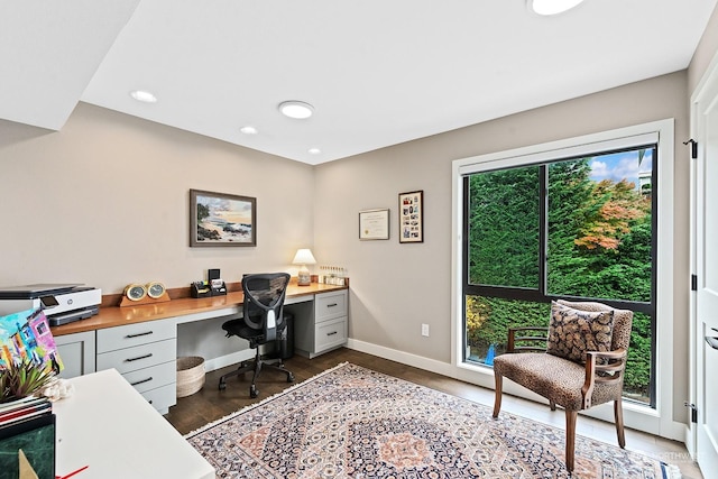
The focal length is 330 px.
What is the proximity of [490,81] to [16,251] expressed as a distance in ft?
11.2

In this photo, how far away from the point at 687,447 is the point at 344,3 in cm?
313

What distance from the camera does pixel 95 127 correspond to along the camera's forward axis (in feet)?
8.44

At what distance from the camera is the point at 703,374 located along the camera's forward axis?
177 cm

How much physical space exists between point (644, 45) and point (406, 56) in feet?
4.25

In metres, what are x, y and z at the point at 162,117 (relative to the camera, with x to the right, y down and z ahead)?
(-1.65, -1.02, 2.77)

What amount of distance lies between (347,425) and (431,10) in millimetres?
2491

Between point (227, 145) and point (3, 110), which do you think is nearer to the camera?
point (3, 110)

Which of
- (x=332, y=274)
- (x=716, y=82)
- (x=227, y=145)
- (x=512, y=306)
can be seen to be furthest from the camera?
(x=332, y=274)

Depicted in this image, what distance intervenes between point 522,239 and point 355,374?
1.95m

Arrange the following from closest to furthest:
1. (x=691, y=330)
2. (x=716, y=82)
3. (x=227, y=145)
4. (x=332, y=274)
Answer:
(x=716, y=82) < (x=691, y=330) < (x=227, y=145) < (x=332, y=274)

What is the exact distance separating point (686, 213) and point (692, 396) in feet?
3.53

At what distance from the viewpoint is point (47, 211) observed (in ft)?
7.79

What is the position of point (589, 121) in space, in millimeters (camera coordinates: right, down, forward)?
(1666, -851, 2389)

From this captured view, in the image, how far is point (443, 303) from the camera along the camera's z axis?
3.17 m

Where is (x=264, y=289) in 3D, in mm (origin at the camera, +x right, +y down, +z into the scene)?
(-836, 445, 2916)

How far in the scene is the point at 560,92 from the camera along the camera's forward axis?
2.36 meters

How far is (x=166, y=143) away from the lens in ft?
9.73

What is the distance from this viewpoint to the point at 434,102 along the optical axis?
252 centimetres

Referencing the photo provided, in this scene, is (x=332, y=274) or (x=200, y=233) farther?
(x=332, y=274)

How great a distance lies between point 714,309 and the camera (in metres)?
1.61

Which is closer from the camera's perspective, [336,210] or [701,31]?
[701,31]

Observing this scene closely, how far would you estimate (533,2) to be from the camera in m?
1.48
